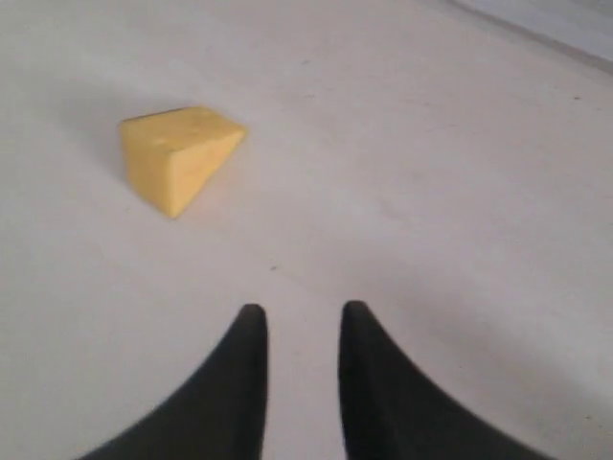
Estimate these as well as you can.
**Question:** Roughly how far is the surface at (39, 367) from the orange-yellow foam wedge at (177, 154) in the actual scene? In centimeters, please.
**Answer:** ~12.3cm

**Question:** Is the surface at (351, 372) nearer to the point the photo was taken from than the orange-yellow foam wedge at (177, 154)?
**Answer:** Yes

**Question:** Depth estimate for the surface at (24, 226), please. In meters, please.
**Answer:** ~0.268m

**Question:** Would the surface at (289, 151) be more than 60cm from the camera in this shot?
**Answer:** No

